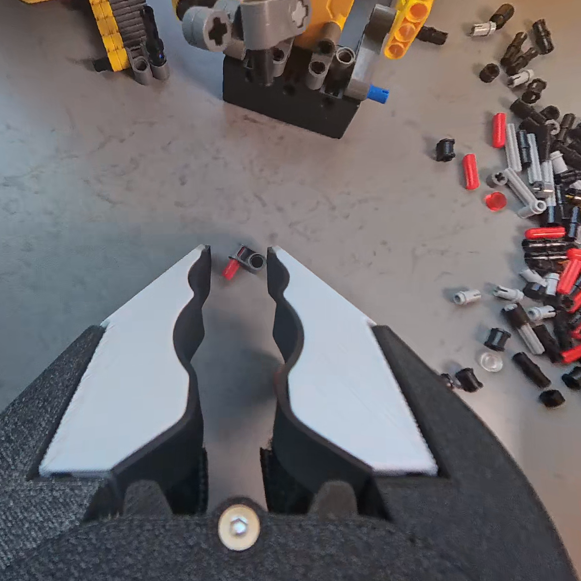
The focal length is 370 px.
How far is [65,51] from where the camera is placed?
6.04 inches

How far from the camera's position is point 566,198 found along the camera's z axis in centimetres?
18.7

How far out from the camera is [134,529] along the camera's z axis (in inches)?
1.92

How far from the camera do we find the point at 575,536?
0.169 meters

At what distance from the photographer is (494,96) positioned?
19.2cm

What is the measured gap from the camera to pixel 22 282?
0.137m

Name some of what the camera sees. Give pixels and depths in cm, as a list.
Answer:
- grey connector assembly (251, 23): 7.4 cm
- red pin (230, 269): 15.2 cm

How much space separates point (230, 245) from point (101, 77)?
96 mm

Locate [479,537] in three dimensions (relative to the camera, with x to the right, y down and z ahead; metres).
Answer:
(0.026, 0.036, 0.059)

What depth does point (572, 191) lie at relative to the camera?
0.615 ft

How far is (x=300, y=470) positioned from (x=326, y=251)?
10.5cm

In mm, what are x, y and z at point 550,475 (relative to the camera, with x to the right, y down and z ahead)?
(103, 76, 171)

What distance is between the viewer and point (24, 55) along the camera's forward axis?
0.150 meters

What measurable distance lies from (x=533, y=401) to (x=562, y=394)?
0.039 feet

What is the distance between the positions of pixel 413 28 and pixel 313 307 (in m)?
0.104
